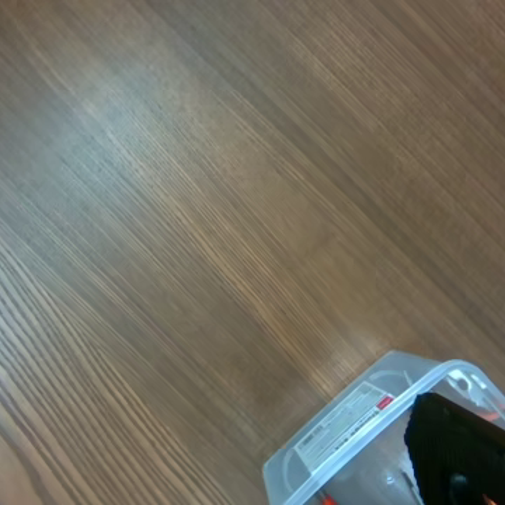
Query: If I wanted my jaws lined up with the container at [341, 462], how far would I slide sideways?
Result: right by 0.095 meters
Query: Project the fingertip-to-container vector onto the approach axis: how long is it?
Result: roughly 0.138 meters
